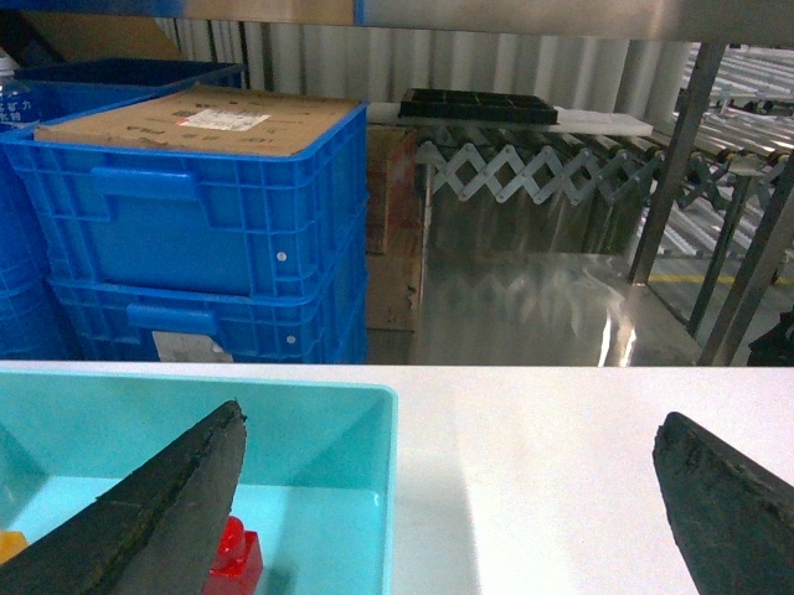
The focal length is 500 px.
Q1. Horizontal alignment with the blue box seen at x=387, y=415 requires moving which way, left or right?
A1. Left, I think.

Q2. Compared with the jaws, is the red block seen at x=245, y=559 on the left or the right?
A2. Hmm, left.

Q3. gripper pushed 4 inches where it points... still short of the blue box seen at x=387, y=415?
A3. yes

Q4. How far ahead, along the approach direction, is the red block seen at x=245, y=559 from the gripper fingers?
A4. About 4.1 inches along the axis.

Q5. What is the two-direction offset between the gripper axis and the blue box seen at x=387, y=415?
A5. In the tool frame, pointing the fingers straight at the blue box seen at x=387, y=415 calls for a shift of 0.9 inches to the left and 6.5 inches down.

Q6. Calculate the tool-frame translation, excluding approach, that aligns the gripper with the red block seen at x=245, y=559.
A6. Shift 4.2 inches to the left and 8.2 inches down.

